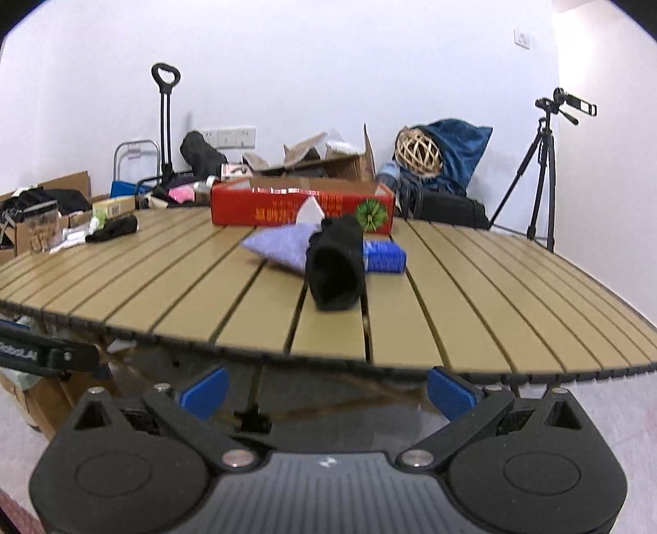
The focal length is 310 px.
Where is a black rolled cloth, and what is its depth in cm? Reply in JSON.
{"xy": [337, 267], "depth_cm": 26.2}
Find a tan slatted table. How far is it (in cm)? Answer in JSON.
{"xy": [493, 296], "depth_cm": 32.6}
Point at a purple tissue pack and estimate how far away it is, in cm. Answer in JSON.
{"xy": [283, 247], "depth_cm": 33.8}
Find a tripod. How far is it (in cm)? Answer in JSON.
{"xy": [542, 173], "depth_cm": 86.7}
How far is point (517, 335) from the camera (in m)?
0.25
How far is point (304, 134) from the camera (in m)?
1.13
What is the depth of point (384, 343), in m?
0.23
